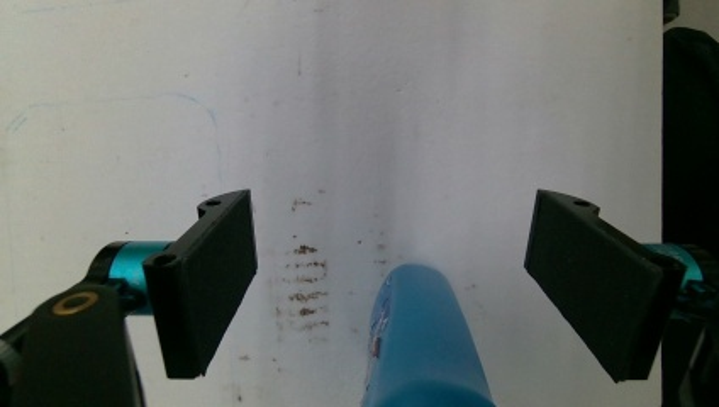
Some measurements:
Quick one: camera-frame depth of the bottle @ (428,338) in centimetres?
I'd estimate 13.6 cm.
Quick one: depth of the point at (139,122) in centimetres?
I'd say 27.1 cm.
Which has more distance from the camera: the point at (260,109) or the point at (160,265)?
The point at (260,109).
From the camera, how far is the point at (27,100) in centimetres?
Somewhere near 28.0 cm.
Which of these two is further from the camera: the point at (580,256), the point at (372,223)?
The point at (372,223) is the farther one.
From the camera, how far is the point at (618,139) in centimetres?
About 23.7 cm.
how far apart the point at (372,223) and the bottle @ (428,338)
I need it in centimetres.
roughly 12.7 cm
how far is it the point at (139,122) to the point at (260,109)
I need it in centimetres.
9.3 cm
